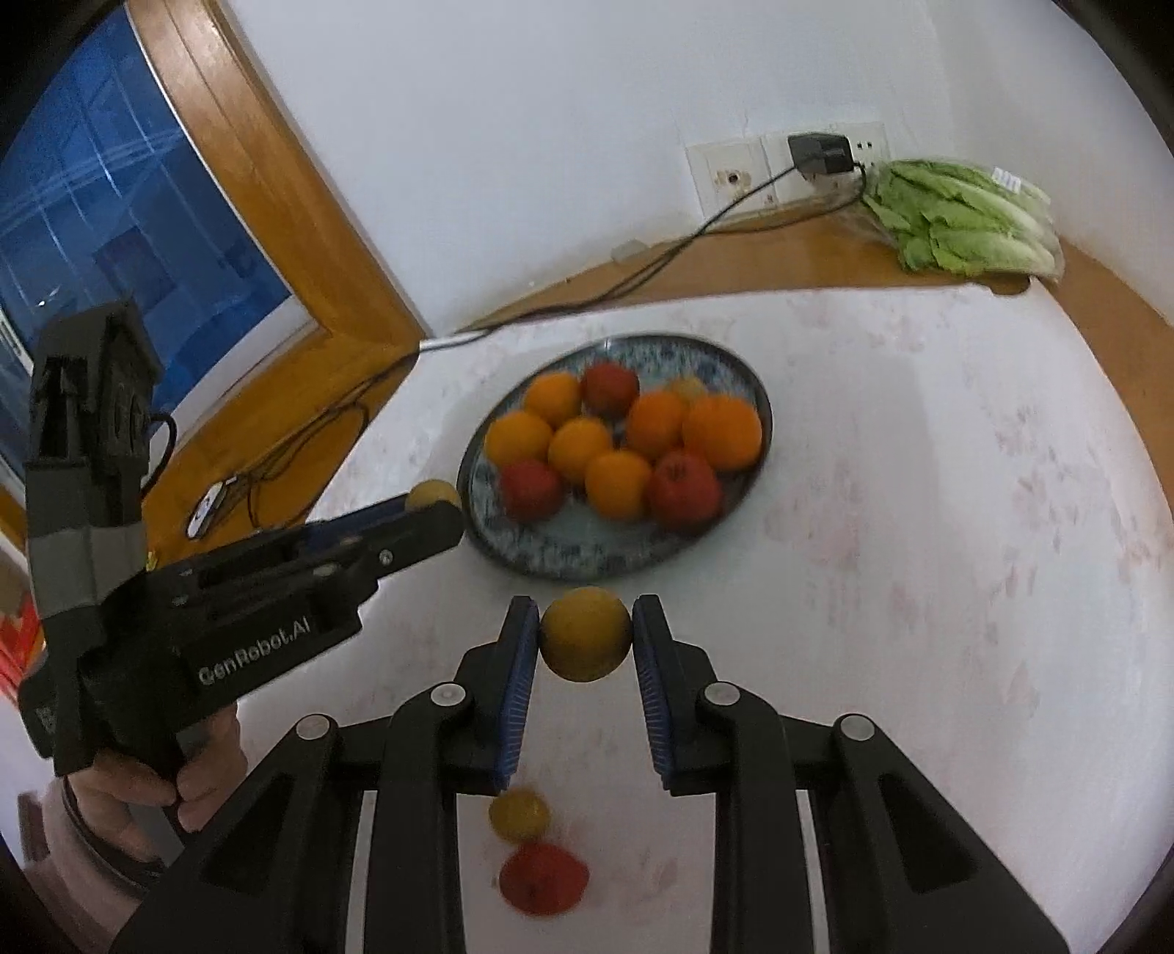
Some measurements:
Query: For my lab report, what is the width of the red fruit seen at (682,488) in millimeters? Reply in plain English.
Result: Side to side, the width of the red fruit seen at (682,488) is about 31 mm.
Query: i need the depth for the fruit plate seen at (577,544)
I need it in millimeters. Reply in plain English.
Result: Measured from the camera, the fruit plate seen at (577,544) is 214 mm away.
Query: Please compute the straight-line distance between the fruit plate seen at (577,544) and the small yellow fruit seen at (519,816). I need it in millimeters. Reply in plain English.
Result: Taking depth into account, the fruit plate seen at (577,544) and the small yellow fruit seen at (519,816) are 124 mm apart.
